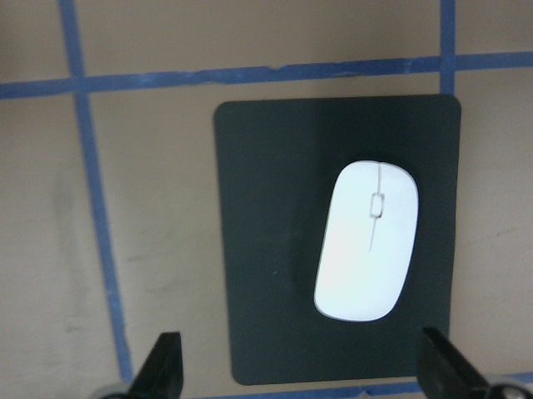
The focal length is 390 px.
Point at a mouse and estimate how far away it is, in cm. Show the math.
Position in the image: (372, 215)
Endpoints: (354, 321), (383, 162)
Span in pixels = sqrt((383 - 354)**2 + (321 - 162)**2) = 162 px
Actual span ~ 11.3 cm
Depth = focal length * actual span / span in pixels = 390 * 11.3 / 162 = 27.2 cm
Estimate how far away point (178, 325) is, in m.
0.281
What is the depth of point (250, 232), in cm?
26.9
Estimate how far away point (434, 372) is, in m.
0.129
